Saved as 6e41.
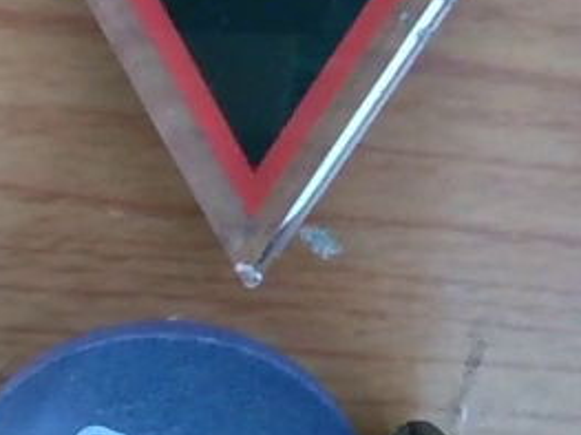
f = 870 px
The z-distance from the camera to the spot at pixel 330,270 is 9.3 cm.
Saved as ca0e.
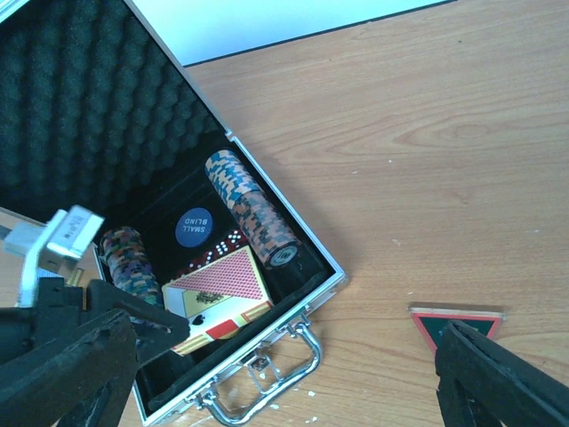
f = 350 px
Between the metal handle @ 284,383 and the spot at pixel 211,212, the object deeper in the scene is the spot at pixel 211,212.
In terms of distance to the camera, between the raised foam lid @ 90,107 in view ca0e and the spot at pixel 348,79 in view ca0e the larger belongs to the spot at pixel 348,79 in view ca0e.
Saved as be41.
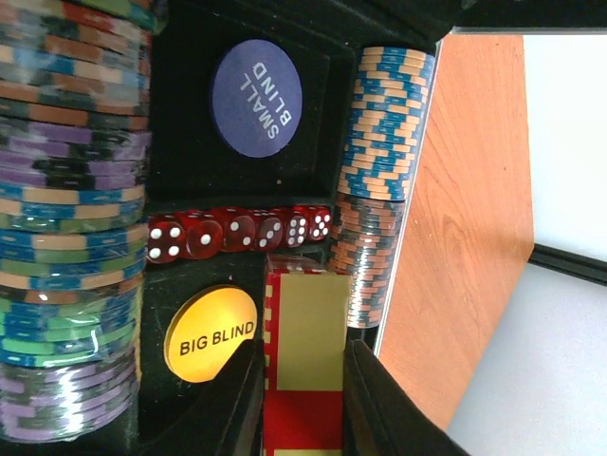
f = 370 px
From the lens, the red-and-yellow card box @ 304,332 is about 8.8 cm away.
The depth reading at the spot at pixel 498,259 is 49.9 cm.
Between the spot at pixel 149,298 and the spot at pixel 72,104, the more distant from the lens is the spot at pixel 149,298.
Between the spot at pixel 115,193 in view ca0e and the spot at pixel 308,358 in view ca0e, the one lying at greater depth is the spot at pixel 115,193 in view ca0e.
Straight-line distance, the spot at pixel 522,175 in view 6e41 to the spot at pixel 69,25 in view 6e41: 4.8 cm.
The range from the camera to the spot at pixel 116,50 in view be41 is 8.4 cm.
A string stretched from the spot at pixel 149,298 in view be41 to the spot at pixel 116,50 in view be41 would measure 9.4 cm.
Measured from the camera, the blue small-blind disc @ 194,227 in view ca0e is 38.1 cm away.
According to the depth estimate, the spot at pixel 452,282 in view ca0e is 27.6 cm from the camera.
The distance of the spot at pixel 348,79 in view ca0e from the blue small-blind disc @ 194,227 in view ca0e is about 24.8 cm.
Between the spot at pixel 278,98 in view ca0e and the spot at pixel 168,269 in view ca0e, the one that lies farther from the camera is the spot at pixel 278,98 in view ca0e.
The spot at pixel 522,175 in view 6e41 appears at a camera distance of 9.2 cm.
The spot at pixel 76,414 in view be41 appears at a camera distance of 10.1 cm.
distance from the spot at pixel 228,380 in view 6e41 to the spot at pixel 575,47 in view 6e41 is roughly 4.8 cm
